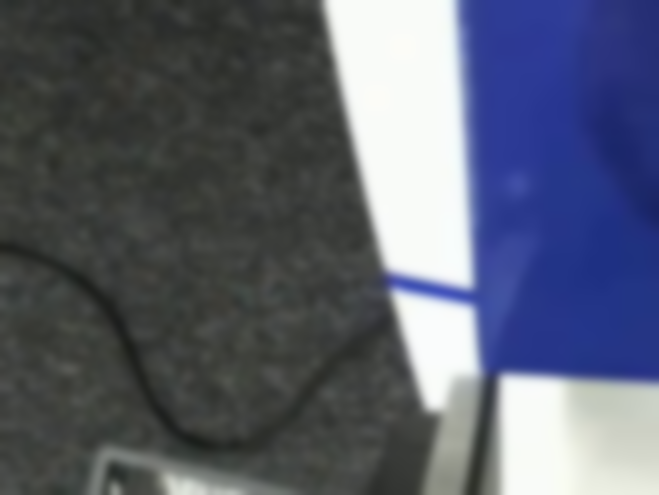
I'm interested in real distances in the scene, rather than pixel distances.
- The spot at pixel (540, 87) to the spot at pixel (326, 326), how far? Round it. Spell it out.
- Eighty-three centimetres.
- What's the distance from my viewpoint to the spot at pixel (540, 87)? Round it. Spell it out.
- Thirteen centimetres.
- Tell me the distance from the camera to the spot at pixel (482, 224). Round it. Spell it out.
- Fourteen centimetres.
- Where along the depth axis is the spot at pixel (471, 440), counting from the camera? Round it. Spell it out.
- Thirteen centimetres.
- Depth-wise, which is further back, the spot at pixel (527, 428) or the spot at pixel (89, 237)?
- The spot at pixel (89, 237).
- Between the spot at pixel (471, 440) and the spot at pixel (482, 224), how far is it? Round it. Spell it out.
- Three centimetres.
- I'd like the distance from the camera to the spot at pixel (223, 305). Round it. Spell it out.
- Ninety-seven centimetres.
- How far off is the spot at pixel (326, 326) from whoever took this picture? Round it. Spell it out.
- Ninety-five centimetres.
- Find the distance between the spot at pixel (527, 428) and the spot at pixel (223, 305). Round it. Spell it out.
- Seventy-nine centimetres.
